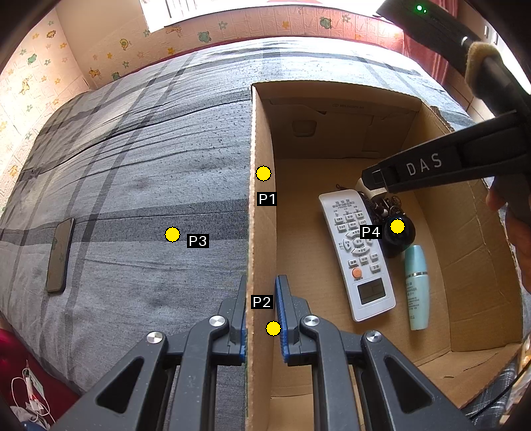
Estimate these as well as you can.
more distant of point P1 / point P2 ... point P1
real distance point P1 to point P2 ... 10 centimeters
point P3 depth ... 23 centimeters
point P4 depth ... 17 centimeters
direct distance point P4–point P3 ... 25 centimeters
